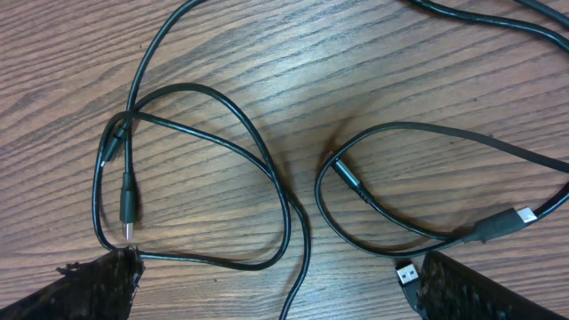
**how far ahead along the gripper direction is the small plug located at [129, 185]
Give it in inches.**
4.4

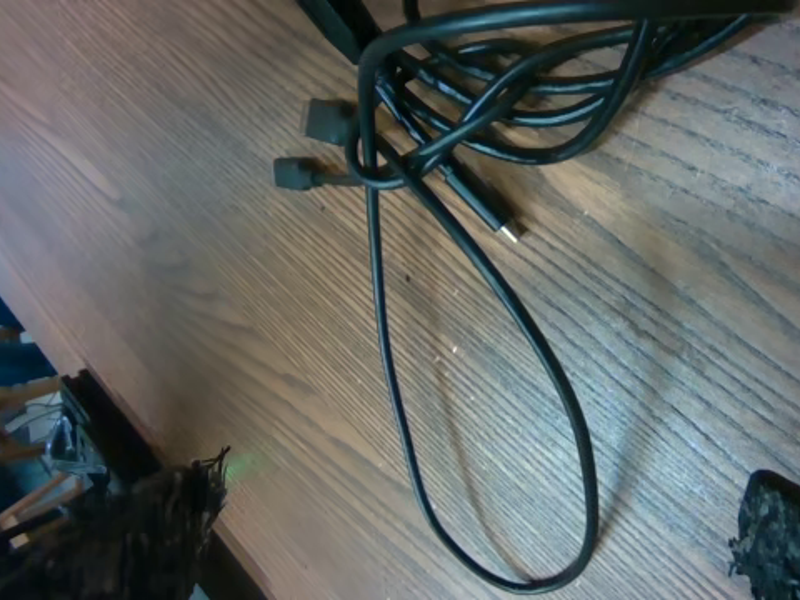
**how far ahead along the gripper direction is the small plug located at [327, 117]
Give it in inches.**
5.3

